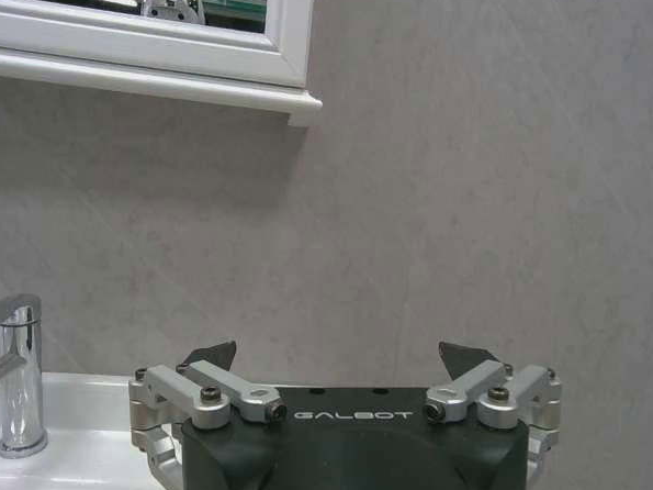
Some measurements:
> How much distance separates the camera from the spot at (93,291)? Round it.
56 centimeters
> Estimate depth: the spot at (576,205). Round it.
62 centimeters
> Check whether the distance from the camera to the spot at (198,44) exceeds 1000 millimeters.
no
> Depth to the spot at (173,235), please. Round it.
56 centimeters
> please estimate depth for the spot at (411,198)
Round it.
60 centimeters
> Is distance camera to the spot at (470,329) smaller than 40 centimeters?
no
